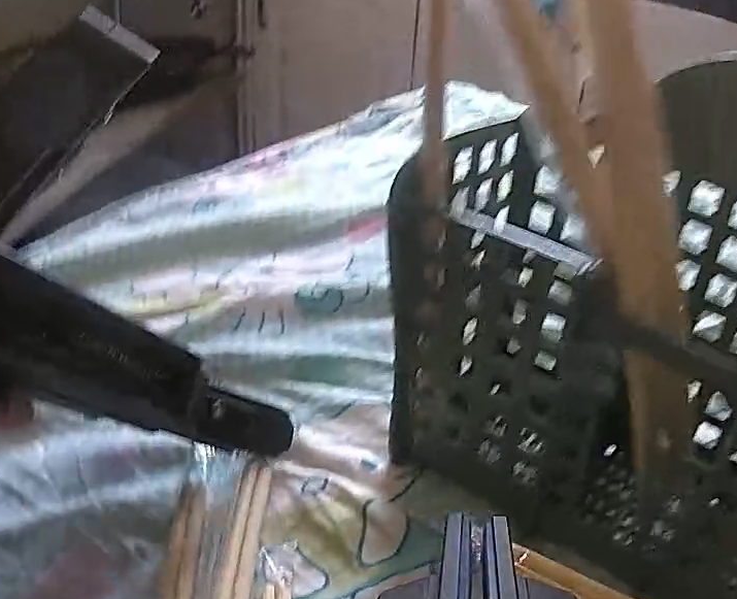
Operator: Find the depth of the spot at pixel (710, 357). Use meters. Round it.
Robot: 0.13 meters
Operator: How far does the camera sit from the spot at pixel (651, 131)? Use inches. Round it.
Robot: 5 inches
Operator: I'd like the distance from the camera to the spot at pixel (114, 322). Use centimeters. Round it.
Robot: 14 centimeters
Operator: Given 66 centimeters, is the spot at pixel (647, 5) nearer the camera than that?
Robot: no
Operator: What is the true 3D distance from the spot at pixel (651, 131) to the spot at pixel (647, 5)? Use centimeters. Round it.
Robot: 144 centimeters
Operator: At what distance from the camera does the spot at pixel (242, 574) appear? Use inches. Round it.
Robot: 7 inches
